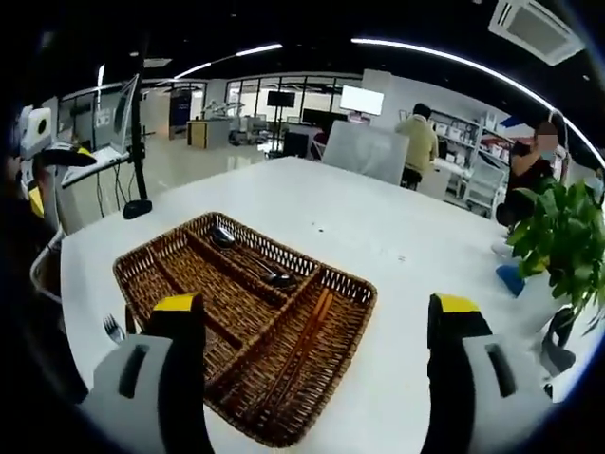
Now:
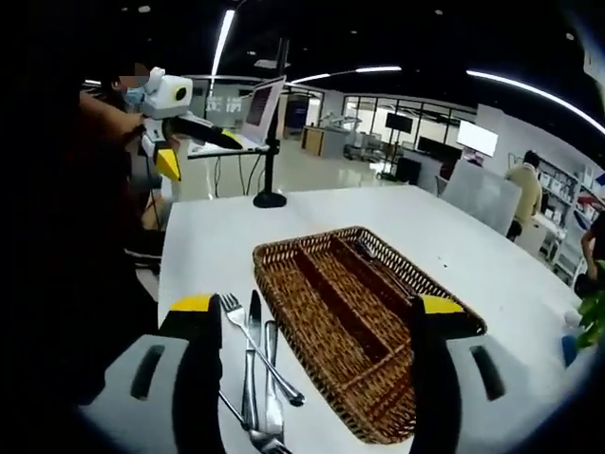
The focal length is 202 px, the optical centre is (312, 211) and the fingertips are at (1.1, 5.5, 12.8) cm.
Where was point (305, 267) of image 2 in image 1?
[161, 269]
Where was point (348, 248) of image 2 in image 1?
[197, 238]
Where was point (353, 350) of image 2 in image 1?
[220, 347]
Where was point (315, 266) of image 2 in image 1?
[164, 266]
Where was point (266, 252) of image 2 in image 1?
[124, 264]
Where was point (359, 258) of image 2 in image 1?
[208, 247]
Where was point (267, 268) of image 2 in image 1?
[133, 279]
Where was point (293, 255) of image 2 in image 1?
[152, 259]
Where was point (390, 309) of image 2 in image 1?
[253, 293]
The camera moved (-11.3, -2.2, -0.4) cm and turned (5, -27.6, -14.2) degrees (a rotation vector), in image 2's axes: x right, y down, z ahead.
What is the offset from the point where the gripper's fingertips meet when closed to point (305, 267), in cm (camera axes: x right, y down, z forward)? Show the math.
Same point in image 1: (161, 269)
Lens distortion: too large to triangulate
Depth ≈ 33.7 cm
Right of the camera ≈ -1.3 cm
Down from the camera ≈ 9.6 cm
From the fingertips = (right, down, depth) - fingertips = (-1.3, 9.6, 33.7) - (1.1, 5.5, 12.8) = (-2.4, 4.1, 20.9) cm
Between the fingers? no
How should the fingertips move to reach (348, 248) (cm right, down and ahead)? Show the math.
Same point in image 1: (197, 238)
Lens distortion: too large to triangulate
Depth ≈ 36.7 cm
Right of the camera ≈ 6.6 cm
Down from the camera ≈ 6.9 cm
From the fingertips = (right, down, depth) - fingertips = (6.6, 6.9, 36.7) - (1.1, 5.5, 12.8) = (5.5, 1.4, 23.9) cm
Between the fingers? no
